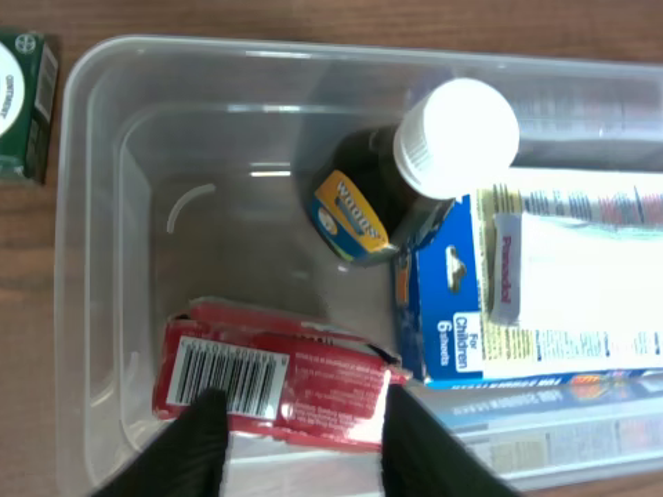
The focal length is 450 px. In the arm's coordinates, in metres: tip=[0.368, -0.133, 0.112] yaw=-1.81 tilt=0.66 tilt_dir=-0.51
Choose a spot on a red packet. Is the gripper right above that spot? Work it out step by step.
Red packet: pixel (304, 377)
Spot straight below the gripper: (266, 389)
Gap right in the image ≈ 0.011 m
Gap up in the image ≈ 0.003 m
Image right, in the arm's axes = (cos(yaw), sin(yaw)) = (cos(-1.81), sin(-1.81)) = (-0.237, -0.972)
Image up, in the arm's axes = (-sin(yaw), cos(yaw)) = (0.972, -0.237)
Move = gap right × image right + gap up × image up = 0.011 × (-0.237, -0.972) + 0.003 × (0.972, -0.237) = (0.000, -0.011) m
Goal = tip + move = (0.368, -0.133) + (0.000, -0.011) = (0.368, -0.144) m
Length of the move = √(0.000² + (-0.011)²) = 0.011 m
Lined up (within 0.02 m)? 0.011 < 0.02, so yes
